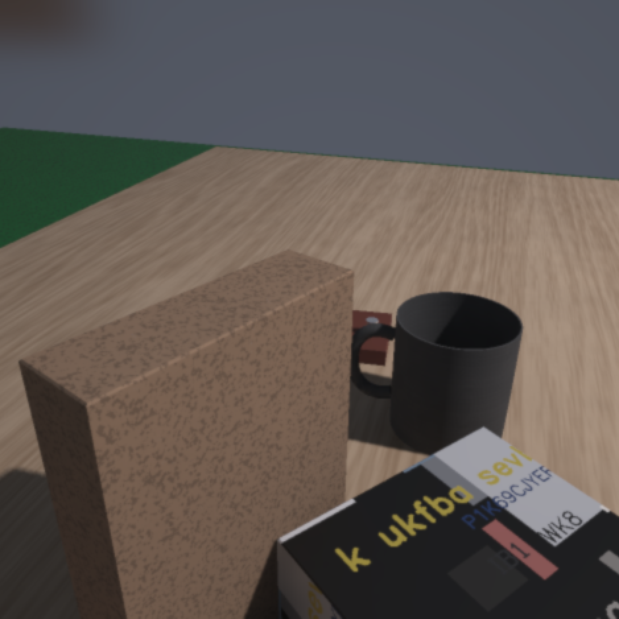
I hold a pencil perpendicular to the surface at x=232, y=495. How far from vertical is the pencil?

Approx. 90°.

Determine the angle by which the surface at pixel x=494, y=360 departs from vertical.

Approx. 0°.

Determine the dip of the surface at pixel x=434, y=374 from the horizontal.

Approx. 90°.

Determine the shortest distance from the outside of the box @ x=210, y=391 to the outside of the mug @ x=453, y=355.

Approx. 10.7 cm.

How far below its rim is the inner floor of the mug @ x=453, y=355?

Approx. 8.5 cm.

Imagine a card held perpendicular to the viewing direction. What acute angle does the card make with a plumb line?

Approx. 27°.

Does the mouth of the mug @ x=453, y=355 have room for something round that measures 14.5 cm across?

No.

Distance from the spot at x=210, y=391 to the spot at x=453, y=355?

Approx. 21.0 cm.

